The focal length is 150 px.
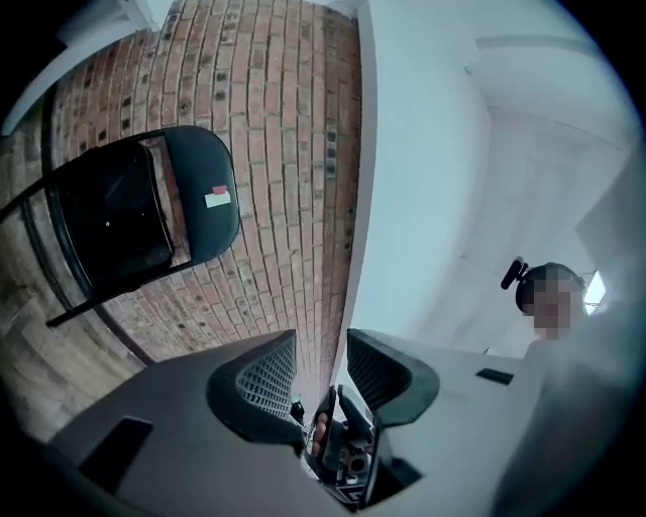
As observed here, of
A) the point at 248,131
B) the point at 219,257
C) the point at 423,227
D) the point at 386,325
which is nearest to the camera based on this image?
the point at 248,131

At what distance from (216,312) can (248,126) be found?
2.548ft

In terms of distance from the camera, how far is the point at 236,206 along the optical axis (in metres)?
0.466

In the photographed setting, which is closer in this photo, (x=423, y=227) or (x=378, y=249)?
(x=378, y=249)

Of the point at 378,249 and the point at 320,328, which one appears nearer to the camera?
the point at 378,249

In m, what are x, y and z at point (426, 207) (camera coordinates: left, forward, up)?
(-0.583, 0.731, 0.272)

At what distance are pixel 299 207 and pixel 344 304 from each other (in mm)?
724

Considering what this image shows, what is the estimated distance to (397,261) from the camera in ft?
2.676

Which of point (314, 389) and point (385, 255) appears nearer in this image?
point (385, 255)

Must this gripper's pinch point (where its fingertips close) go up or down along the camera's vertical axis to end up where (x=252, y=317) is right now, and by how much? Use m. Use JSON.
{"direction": "down", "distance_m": 0.268}

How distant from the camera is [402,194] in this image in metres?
0.608

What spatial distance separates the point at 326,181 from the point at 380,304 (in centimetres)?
82.5

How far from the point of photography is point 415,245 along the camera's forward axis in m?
0.841

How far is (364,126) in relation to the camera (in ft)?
1.551

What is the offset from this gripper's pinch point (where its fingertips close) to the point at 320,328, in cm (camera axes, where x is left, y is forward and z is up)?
(1.7, 91.7, -46.6)

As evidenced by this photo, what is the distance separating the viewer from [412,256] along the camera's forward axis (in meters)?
0.882

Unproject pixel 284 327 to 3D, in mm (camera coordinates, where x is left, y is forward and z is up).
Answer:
(228, 860, -434)

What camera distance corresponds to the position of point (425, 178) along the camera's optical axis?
0.627 m

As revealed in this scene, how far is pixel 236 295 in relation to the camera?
0.629 meters

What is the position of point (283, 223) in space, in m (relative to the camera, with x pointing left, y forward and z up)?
(0.154, 0.591, 0.130)

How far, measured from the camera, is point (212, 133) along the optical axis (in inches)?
12.65

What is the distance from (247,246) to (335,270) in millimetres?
467

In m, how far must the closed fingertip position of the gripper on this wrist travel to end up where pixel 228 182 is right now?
0.517

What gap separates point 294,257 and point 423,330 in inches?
103.20

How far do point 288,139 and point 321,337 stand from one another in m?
1.229

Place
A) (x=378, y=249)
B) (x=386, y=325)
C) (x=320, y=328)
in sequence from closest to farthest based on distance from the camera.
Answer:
(x=378, y=249), (x=320, y=328), (x=386, y=325)

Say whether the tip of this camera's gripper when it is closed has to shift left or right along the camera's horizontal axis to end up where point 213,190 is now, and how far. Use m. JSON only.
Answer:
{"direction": "left", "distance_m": 0.342}
